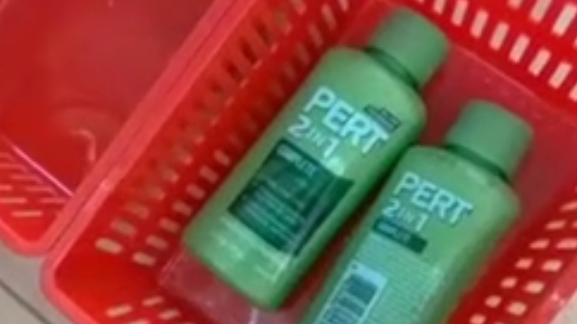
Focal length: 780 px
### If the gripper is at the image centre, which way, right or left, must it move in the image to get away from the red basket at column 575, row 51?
left

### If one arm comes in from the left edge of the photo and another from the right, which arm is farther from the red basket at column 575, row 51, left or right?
left

